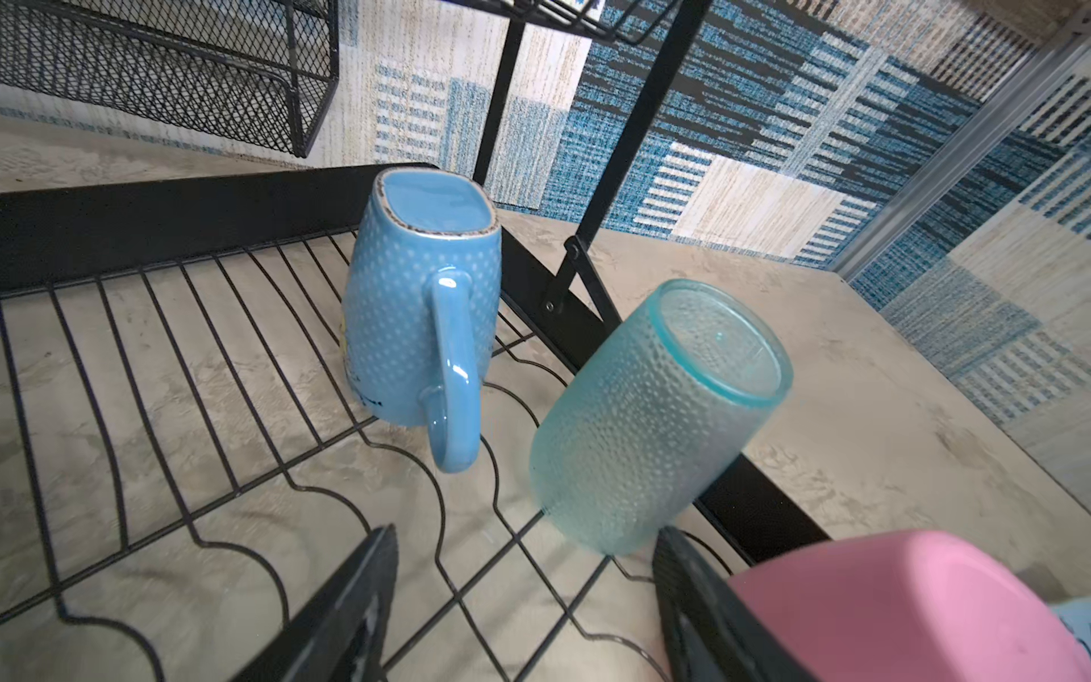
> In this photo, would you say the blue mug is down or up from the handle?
up
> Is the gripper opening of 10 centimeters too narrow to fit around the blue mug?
nope
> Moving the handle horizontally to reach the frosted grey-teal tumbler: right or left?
right
